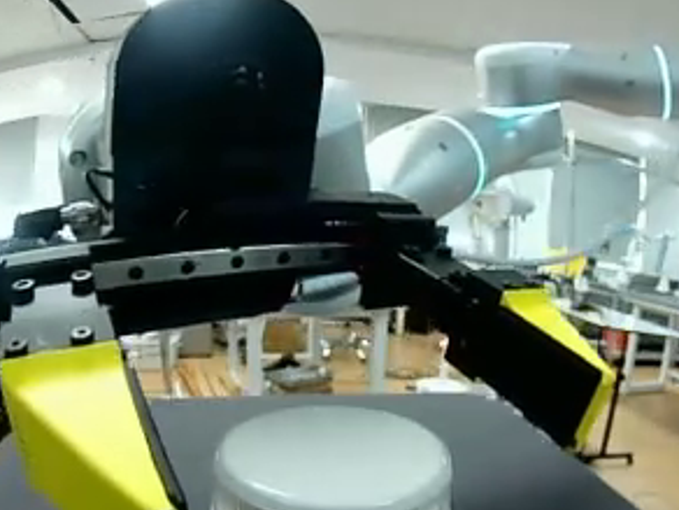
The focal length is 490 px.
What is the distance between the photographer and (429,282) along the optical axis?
145 millimetres

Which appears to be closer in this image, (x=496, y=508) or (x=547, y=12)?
(x=496, y=508)

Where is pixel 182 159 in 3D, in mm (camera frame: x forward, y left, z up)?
(144, 47, 31)

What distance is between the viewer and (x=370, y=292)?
165mm

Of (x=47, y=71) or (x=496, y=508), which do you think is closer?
(x=496, y=508)

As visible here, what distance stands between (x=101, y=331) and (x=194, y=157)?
73mm

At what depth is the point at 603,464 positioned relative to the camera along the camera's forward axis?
206.6cm

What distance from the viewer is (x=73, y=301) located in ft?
0.34

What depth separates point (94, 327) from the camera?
0.09 metres

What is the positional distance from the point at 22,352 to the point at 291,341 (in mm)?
3659

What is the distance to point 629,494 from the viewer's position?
5.726ft

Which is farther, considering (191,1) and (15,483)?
(15,483)

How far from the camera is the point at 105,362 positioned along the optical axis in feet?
0.25

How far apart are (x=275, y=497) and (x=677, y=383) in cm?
476.0

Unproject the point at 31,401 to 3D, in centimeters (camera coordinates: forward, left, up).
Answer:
(6.7, 5.0, -2.1)

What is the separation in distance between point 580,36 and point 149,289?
3751mm

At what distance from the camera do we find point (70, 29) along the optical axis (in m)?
3.12

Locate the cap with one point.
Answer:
[331, 499]
